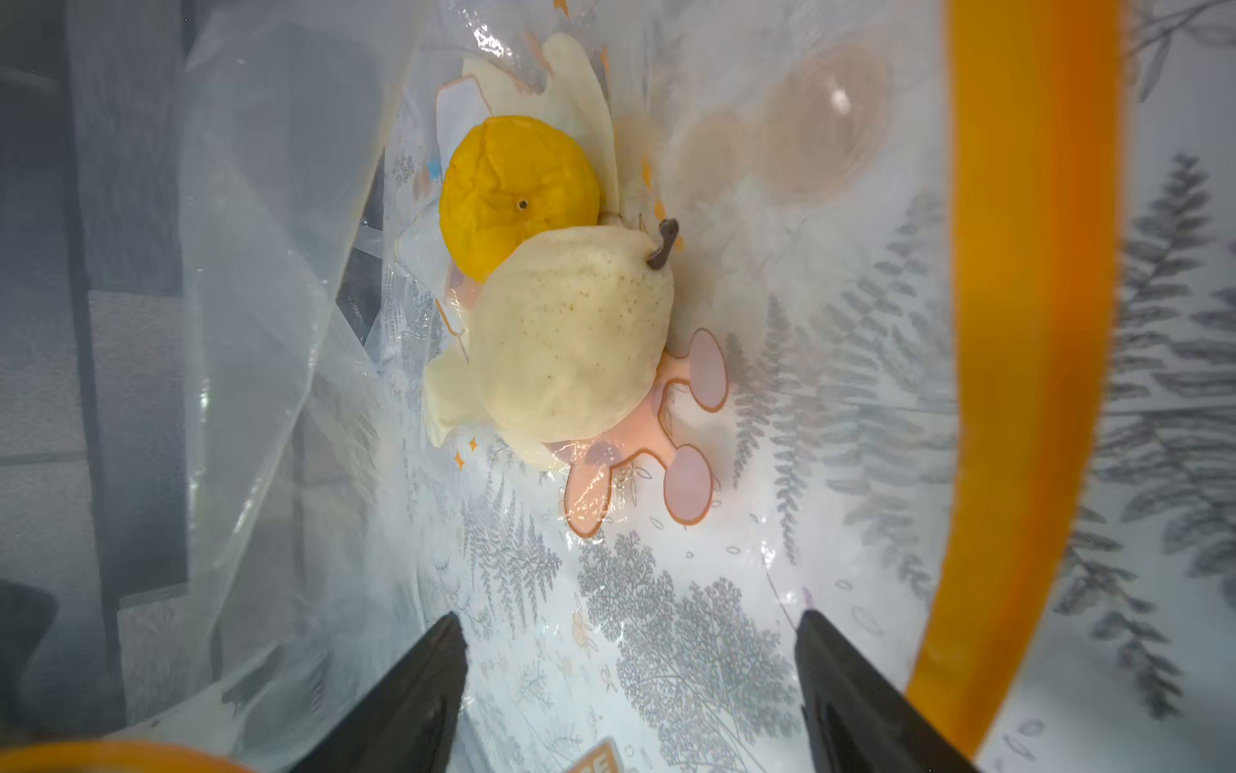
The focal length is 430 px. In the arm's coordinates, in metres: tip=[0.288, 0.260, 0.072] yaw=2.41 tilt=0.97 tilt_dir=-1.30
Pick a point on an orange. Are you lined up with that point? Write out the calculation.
Orange: at (508, 181)
Spot straight below the gripper: (782, 565)
Offset right in the image ≈ -0.094 m
Offset up in the image ≈ 0.129 m
Image right, in the arm's axes = (cos(yaw), sin(yaw)) = (cos(2.41), sin(2.41)) = (-0.744, 0.668)
Image up, in the arm's axes = (-sin(yaw), cos(yaw)) = (-0.668, -0.744)
Move = offset right × image right + offset up × image up = -0.094 × (-0.744, 0.668) + 0.129 × (-0.668, -0.744) = (-0.016, -0.159) m
Target = tip + move = (0.288, 0.260) + (-0.016, -0.159) = (0.272, 0.101) m
Distance to move = √((-0.016)² + (-0.159)²) = 0.160 m
Lined up (within 0.02 m)? 0.160 ≥ 0.02, so no
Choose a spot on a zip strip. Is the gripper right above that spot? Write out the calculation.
Zip strip: at (1030, 334)
Spot straight below the gripper: (782, 565)
Offset right in the image ≈ 0.056 m
Offset up in the image ≈ 0.061 m
Image right, in the arm's axes = (cos(yaw), sin(yaw)) = (cos(2.41), sin(2.41)) = (-0.744, 0.668)
Image up, in the arm's axes = (-sin(yaw), cos(yaw)) = (-0.668, -0.744)
Move = offset right × image right + offset up × image up = 0.056 × (-0.744, 0.668) + 0.061 × (-0.668, -0.744) = (-0.082, -0.008) m
Target = tip + move = (0.288, 0.260) + (-0.082, -0.008) = (0.206, 0.252) m
Distance to move = √((-0.082)² + (-0.008)²) = 0.082 m
Lined up (within 0.02 m)? 0.082 ≥ 0.02, so no
